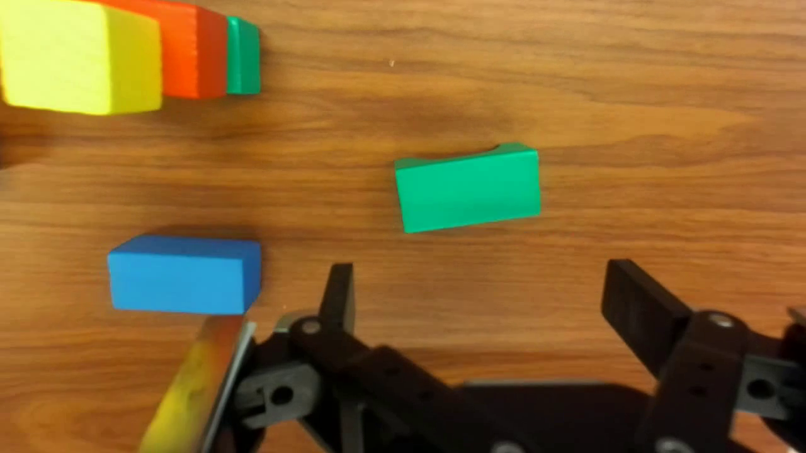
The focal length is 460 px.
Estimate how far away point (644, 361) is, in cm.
13.6
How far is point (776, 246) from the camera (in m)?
0.246
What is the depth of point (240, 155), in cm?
23.1
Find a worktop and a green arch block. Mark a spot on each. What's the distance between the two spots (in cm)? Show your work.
Worktop: pixel (662, 208), depth ≈ 24.1 cm
Green arch block: pixel (471, 193), depth ≈ 19.9 cm
Difference across the image ≈ 10.5 cm
Depth difference = 24.1 - 19.9 = 4.2 cm
Straight-line distance = √(difference across the image² + depth difference²) = √(10.5² + 4.2²) = 11.3 cm
